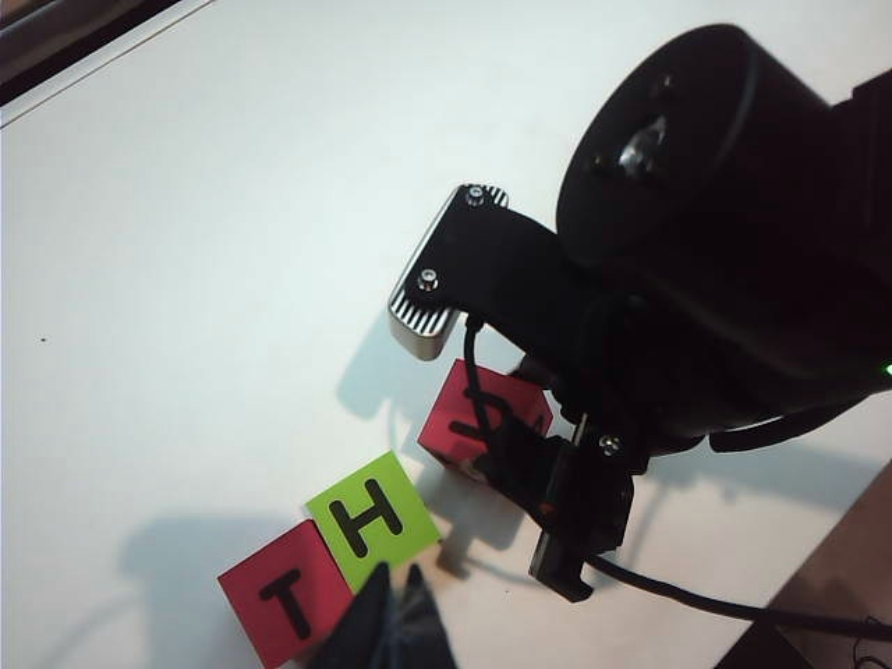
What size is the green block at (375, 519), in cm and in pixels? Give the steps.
Real size ≈ 5.0 cm
Edge pixels: (329, 547), (417, 494)
Apparent size = √((417 - 329)² + (547 - 494)²) = 103 px
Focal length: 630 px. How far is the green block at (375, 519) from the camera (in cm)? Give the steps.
Depth = focal length × real size / apparent size = 630 × 5.0 / 103 = 30.6 cm
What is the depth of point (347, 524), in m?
0.318
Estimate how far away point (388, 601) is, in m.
0.092
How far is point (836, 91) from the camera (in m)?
0.478
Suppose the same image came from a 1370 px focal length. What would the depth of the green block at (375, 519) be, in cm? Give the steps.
Depth = focal length × real size / apparent size = 1370 × 5.0 / 103 = 66.5 cm
